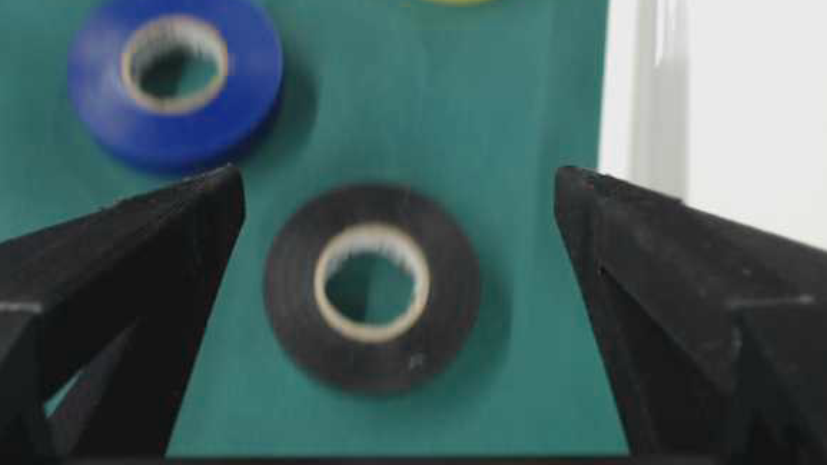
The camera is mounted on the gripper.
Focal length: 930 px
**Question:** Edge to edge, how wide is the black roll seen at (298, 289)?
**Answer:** 6.9 cm.

